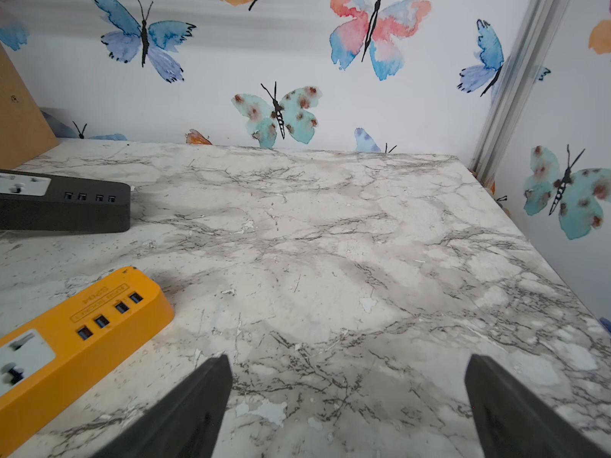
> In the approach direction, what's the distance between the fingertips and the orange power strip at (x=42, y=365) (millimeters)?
37
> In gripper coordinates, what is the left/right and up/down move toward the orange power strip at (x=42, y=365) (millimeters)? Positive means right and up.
[-176, -47]
